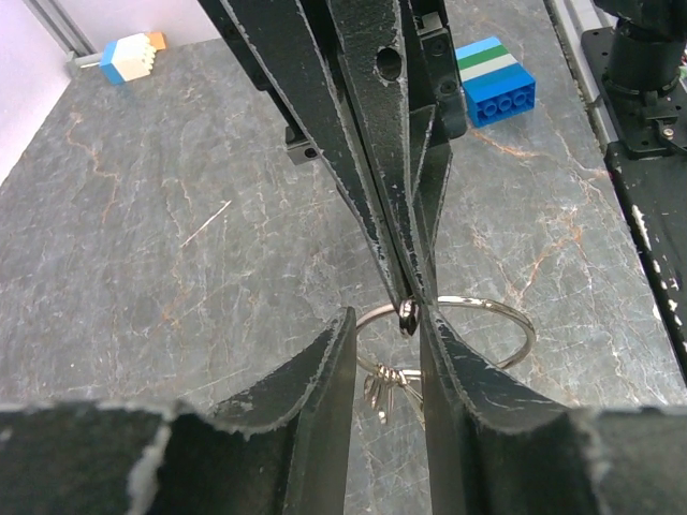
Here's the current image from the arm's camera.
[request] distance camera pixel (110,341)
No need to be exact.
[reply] Somewhere near 433 mm.
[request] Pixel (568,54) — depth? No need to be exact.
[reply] Around 501 mm.
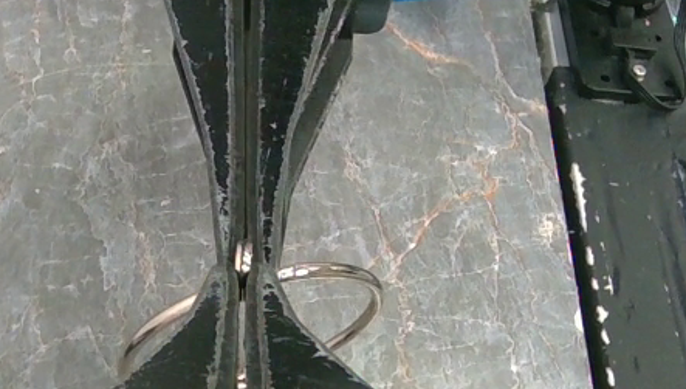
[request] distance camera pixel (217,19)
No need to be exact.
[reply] Somewhere near 133 mm.
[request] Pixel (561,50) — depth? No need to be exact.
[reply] Around 463 mm.
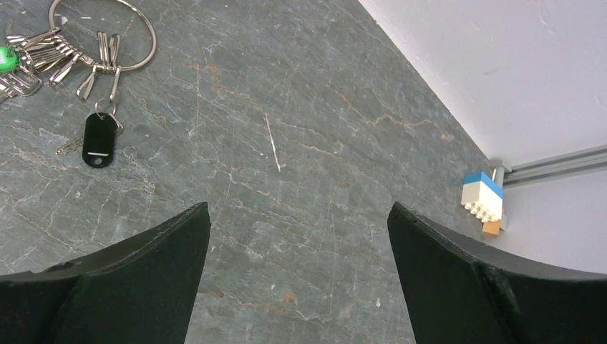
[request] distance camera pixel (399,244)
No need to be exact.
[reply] Somewhere near 132 mm.
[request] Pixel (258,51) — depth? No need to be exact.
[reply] Around 373 mm.
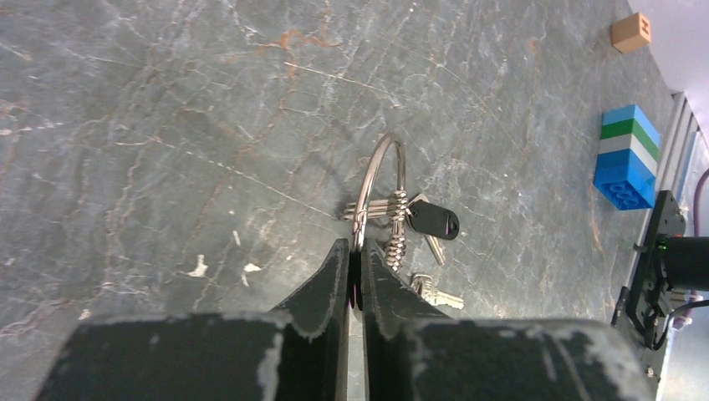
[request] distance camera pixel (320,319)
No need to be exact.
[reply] Somewhere near 74 mm.
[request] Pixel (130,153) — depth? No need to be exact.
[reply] Around 161 mm.
